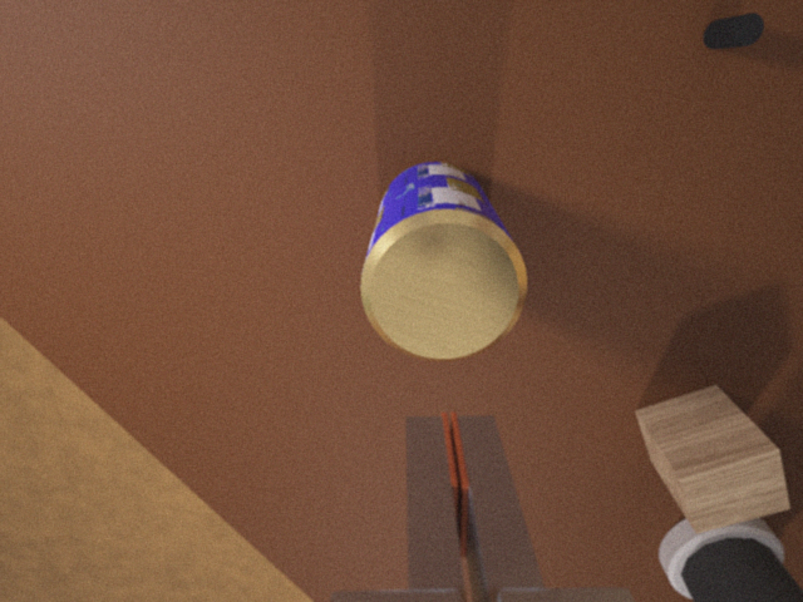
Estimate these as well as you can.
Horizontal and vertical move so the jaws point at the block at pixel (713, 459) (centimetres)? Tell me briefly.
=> Roughly 17.9 centimeters right and 12.5 centimeters down.
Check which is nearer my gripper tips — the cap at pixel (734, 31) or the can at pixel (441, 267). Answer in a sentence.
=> That would be the can.
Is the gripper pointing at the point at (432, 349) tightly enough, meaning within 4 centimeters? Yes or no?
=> yes
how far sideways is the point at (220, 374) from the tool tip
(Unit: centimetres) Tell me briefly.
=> 14.3 centimeters left, more or less.
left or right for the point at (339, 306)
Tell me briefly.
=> Left, I think.
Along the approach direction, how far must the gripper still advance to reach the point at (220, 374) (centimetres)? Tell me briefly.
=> Something like 21.2 centimeters.
